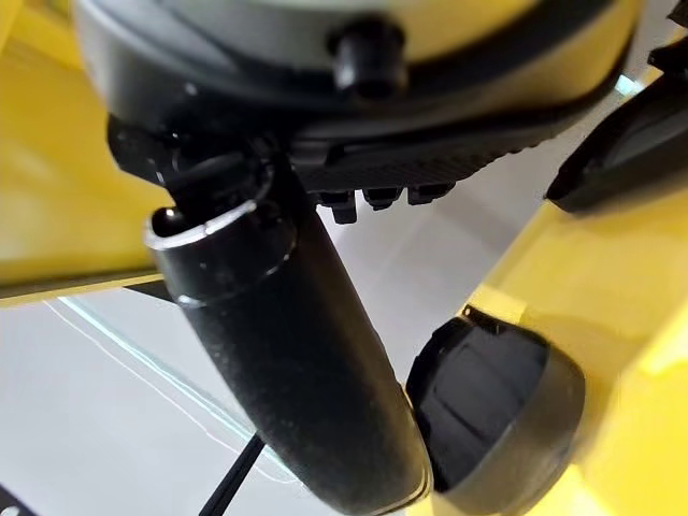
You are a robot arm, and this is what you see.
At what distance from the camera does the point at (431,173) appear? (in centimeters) 7.4 cm
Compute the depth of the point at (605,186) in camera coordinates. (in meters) 0.317 m
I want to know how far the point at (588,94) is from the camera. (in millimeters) 60 mm
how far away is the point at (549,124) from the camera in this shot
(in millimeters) 62 mm
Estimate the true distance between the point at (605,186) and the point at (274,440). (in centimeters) 39.1 cm
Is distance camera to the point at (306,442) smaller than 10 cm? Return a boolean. true
